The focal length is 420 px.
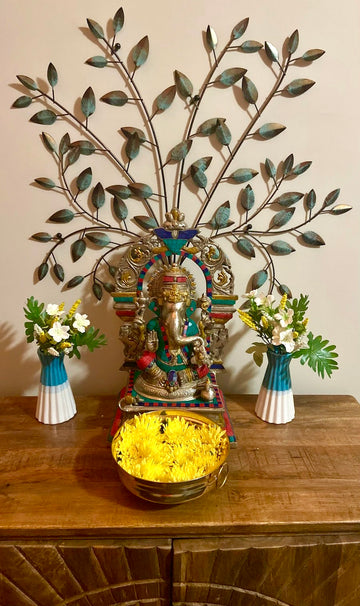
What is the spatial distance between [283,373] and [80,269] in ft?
2.16

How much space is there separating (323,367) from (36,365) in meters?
0.88

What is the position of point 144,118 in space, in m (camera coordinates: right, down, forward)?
(-0.10, -0.50, 1.16)

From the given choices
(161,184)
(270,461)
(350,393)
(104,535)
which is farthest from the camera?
(350,393)

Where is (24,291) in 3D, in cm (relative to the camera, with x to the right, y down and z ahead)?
(-47, -4, 129)

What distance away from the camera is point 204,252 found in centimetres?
117

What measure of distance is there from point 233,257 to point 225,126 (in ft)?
1.19

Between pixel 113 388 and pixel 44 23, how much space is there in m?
1.06

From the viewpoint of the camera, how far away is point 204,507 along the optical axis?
881 millimetres

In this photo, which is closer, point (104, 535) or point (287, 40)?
point (104, 535)

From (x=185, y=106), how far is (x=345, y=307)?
77 cm

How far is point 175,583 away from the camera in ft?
2.89

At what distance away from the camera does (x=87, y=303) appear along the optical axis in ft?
4.27

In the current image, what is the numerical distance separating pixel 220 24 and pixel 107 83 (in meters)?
0.33

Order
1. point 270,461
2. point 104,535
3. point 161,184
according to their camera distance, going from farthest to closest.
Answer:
point 161,184 → point 270,461 → point 104,535

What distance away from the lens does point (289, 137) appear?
1176 mm

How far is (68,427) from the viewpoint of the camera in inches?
45.0

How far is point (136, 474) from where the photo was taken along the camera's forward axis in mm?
868

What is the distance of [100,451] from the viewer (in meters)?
1.04

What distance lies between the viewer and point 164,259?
3.98 feet

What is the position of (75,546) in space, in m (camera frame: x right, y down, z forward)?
(-0.21, 0.49, 0.85)
